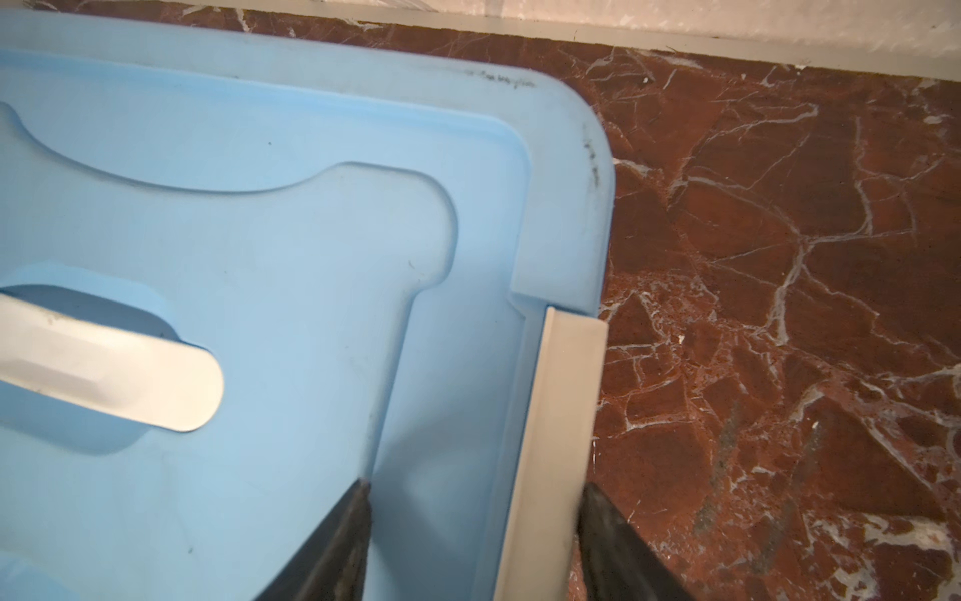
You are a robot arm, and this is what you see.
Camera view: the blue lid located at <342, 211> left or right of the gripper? Left.
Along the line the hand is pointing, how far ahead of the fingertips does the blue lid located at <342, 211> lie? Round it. 0.06 m.
